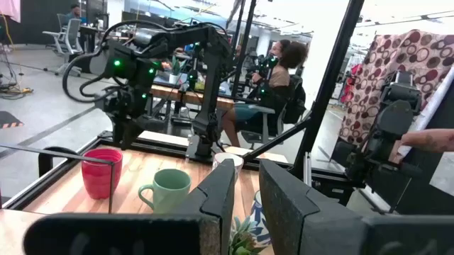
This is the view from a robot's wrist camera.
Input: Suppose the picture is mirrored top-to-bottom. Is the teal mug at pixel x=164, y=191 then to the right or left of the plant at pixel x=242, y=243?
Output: left
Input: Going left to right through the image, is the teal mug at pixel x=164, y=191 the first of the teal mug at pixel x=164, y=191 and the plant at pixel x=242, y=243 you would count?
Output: yes
